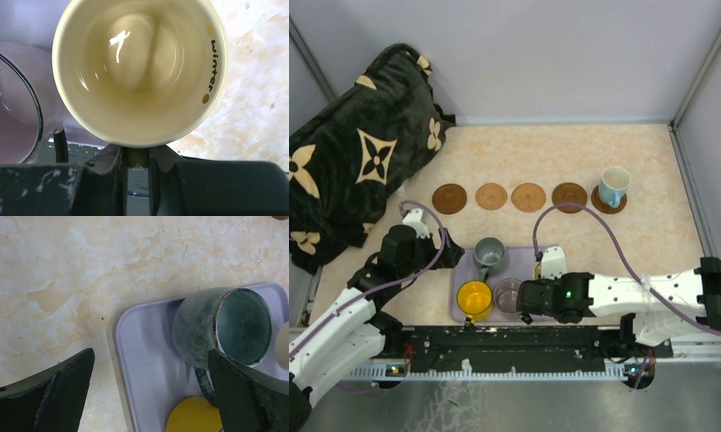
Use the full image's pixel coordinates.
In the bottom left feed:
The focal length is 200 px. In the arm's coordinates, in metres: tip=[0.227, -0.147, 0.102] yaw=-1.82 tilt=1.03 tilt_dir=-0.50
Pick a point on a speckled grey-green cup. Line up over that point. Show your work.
Speckled grey-green cup: at (203, 329)
Going straight down, the gripper lands at: (124, 352)
Gap right in the picture ≈ 0.057 m
Gap up in the picture ≈ 0.022 m
Picture right, in the arm's axes = (cos(yaw), sin(yaw)) = (cos(-1.82), sin(-1.82)) = (-0.247, -0.969)
Picture up, in the arm's axes = (-sin(yaw), cos(yaw)) = (0.969, -0.247)
Move = gap right × picture right + gap up × picture up = 0.057 × (-0.247, -0.969) + 0.022 × (0.969, -0.247) = (0.007, -0.061) m
New position = tip + move = (0.227, -0.147) + (0.007, -0.061) = (0.234, -0.208) m
Distance to move = √(0.007² + (-0.061)²) = 0.061 m
Lined up before moving (within 0.02 m)? 0.061 ≥ 0.02, so no
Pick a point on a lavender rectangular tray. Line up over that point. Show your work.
Lavender rectangular tray: at (152, 324)
Going straight down, the gripper lands at: (124, 352)
Gap right in the picture ≈ 0.036 m
Gap up in the picture ≈ 0.035 m
Picture right, in the arm's axes = (cos(yaw), sin(yaw)) = (cos(-1.82), sin(-1.82)) = (-0.247, -0.969)
Picture up, in the arm's axes = (-sin(yaw), cos(yaw)) = (0.969, -0.247)
Move = gap right × picture right + gap up × picture up = 0.036 × (-0.247, -0.969) + 0.035 × (0.969, -0.247) = (0.025, -0.044) m
New position = tip + move = (0.227, -0.147) + (0.025, -0.044) = (0.252, -0.191) m
Distance to move = √(0.025² + (-0.044)²) = 0.051 m
Lined up before moving (within 0.02 m)? 0.051 ≥ 0.02, so no
